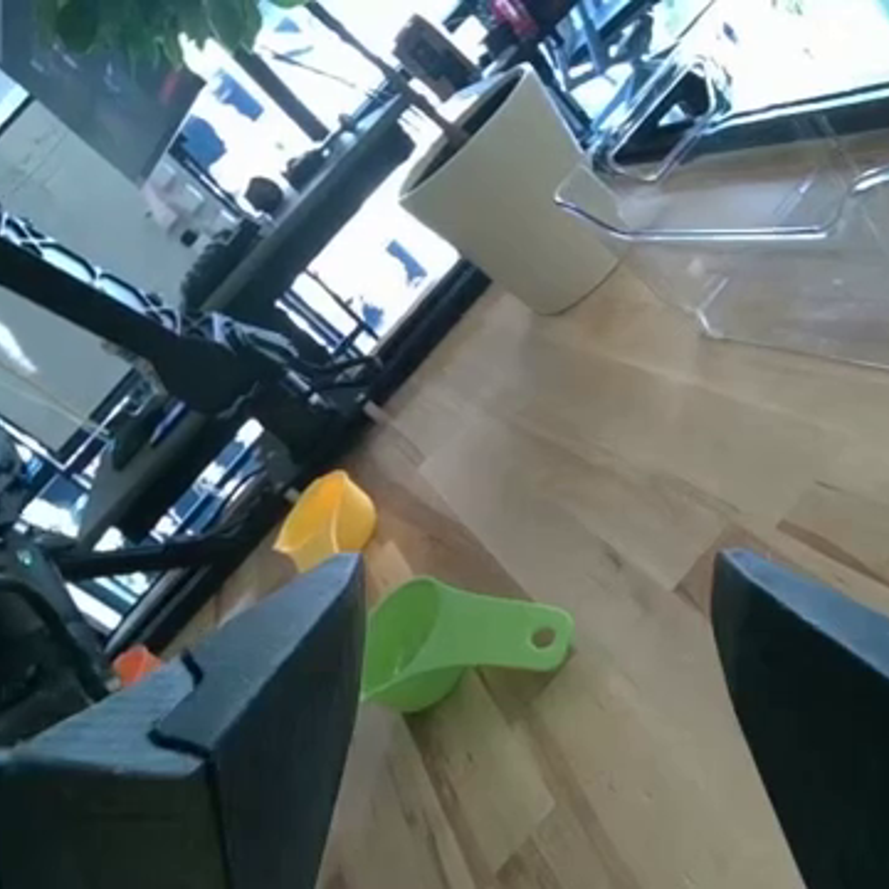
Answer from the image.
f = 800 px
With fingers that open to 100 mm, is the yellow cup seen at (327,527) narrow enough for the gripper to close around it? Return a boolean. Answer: true
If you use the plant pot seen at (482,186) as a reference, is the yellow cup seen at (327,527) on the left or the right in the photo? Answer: left
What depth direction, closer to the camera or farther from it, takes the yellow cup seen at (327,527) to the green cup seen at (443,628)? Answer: closer
